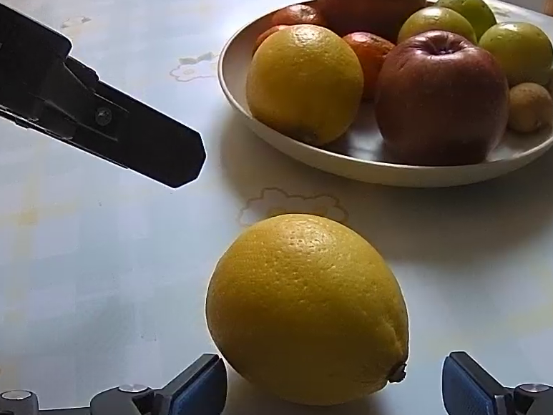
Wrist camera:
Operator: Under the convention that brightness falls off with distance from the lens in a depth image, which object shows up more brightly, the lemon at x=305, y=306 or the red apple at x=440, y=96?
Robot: the lemon
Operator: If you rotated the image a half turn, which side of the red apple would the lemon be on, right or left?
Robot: right
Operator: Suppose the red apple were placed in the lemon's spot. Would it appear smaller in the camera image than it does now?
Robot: no
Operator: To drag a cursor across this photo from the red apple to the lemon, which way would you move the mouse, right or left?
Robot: left
